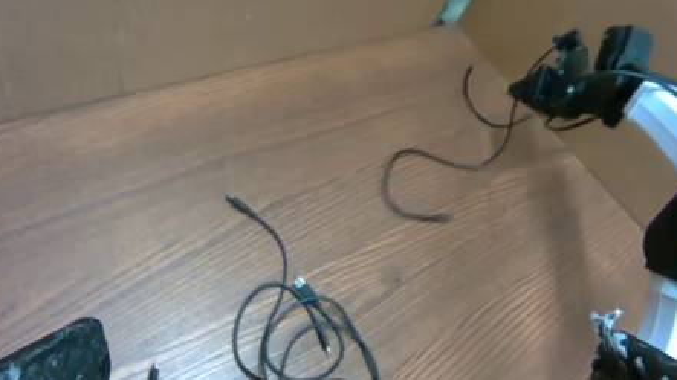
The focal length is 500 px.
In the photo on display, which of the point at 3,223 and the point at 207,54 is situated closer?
the point at 3,223

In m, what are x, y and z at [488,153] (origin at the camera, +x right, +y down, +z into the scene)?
(0.283, -0.070, 0.925)

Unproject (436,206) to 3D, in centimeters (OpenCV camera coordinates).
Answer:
(16.2, 2.7, 81.5)

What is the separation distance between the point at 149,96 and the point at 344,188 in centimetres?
33.4

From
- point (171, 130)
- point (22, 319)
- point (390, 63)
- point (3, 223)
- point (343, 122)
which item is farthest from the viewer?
point (390, 63)

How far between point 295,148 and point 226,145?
0.352 ft

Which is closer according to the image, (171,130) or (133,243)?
(133,243)

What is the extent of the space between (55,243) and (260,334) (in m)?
0.272

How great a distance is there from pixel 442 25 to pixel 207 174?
26.68 inches

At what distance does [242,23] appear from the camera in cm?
77.6

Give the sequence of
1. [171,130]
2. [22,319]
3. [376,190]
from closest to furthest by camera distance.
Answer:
[22,319], [171,130], [376,190]

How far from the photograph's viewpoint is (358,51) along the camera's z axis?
978 mm

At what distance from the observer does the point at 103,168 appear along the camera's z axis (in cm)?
68.6

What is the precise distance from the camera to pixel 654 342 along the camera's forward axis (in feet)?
1.550

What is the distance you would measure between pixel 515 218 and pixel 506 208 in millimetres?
24

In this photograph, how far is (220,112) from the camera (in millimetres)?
796

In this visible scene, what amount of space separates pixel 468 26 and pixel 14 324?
993mm

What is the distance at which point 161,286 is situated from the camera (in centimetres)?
62.1

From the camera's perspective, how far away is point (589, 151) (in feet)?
3.178

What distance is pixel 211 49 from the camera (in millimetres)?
787

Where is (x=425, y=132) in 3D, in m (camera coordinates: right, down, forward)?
(0.161, -0.107, 0.906)

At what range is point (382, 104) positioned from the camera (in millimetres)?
912

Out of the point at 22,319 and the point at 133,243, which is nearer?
the point at 22,319
